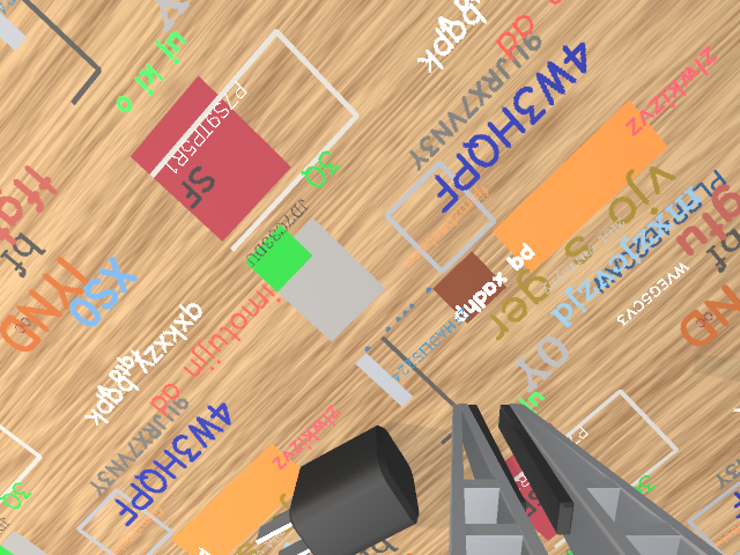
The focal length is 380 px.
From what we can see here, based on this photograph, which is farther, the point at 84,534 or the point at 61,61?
the point at 84,534

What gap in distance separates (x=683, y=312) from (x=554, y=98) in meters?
0.097

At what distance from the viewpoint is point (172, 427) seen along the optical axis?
0.156m

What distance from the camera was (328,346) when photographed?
150mm

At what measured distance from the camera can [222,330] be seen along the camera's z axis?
0.486 feet

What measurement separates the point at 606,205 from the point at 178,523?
0.215 metres

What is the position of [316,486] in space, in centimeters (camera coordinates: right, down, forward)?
(-1.9, 7.4, 13.6)

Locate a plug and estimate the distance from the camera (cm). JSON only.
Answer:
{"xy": [349, 498], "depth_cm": 12.9}

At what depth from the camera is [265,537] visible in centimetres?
13.9

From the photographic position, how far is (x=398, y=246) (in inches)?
5.63

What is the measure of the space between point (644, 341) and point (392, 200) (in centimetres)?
11.4

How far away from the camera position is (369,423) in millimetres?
156

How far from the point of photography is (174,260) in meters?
0.143

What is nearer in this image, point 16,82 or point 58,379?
point 16,82

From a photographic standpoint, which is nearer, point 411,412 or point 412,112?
point 412,112

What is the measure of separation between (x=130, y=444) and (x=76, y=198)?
9.9 centimetres

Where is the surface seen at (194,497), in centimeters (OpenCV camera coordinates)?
(-7.4, 9.3, 16.2)

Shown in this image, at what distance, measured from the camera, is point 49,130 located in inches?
5.28
